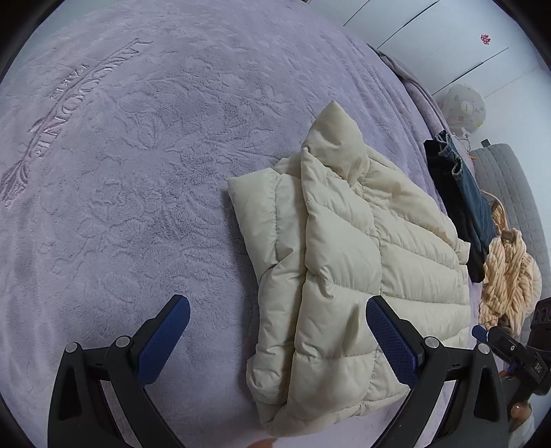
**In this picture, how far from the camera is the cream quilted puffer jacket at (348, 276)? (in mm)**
Roughly 109 millimetres.

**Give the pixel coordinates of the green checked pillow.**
I'd need a view that shows the green checked pillow, and this one doesn't.

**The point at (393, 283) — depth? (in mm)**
Roughly 133 millimetres.

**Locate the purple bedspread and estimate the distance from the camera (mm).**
(121, 172), 105 millimetres

